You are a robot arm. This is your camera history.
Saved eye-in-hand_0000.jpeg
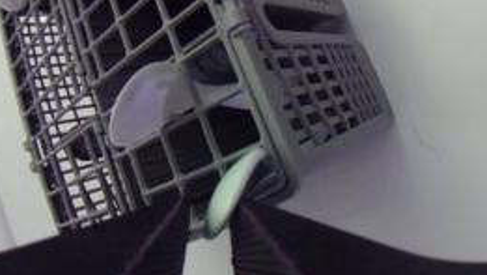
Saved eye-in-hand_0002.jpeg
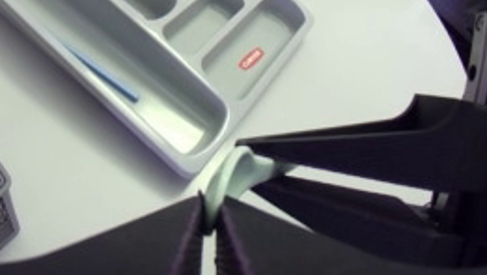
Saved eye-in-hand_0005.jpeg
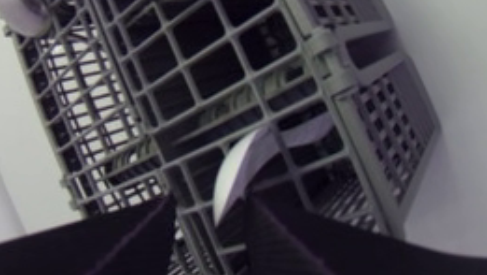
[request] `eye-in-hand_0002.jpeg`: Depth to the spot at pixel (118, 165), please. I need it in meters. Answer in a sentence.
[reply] In camera coordinates, the spot at pixel (118, 165) has a depth of 0.372 metres.
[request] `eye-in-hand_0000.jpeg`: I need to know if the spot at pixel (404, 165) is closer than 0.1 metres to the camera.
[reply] no
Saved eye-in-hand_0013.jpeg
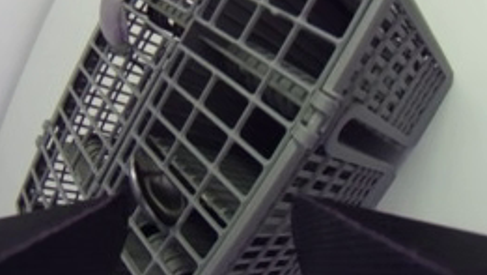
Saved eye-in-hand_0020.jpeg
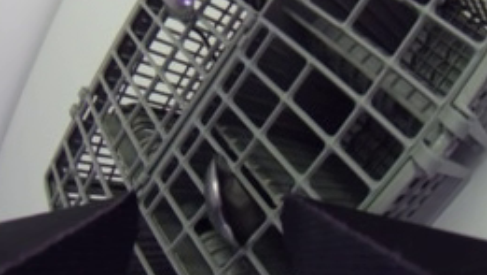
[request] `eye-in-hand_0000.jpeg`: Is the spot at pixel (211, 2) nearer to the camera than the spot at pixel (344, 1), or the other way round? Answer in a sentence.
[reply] In the comparison between the spot at pixel (344, 1) and the spot at pixel (211, 2), the closer to the camera is the spot at pixel (211, 2).
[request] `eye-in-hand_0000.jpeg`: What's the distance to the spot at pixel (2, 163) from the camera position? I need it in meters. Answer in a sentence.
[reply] In camera coordinates, the spot at pixel (2, 163) has a depth of 0.517 metres.
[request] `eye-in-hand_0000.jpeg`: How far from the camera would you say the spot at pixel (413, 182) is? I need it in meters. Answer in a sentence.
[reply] The scene depth at the spot at pixel (413, 182) is 0.217 metres.
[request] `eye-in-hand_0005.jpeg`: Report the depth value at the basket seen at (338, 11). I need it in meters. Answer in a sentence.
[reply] The basket seen at (338, 11) has a depth from the camera of 0.151 metres.
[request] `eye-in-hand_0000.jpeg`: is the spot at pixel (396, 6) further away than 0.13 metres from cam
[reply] yes
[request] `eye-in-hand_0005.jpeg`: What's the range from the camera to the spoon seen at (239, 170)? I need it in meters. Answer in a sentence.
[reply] The estimated depth of the spoon seen at (239, 170) from the camera is 0.114 metres.
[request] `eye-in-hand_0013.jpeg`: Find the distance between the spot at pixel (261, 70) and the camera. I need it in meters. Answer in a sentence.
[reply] From where the picture was taken, the spot at pixel (261, 70) is about 0.148 metres away.
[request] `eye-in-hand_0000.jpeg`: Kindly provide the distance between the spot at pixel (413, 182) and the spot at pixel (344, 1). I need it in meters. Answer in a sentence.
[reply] The direct distance between the spot at pixel (413, 182) and the spot at pixel (344, 1) works out to 0.106 metres.
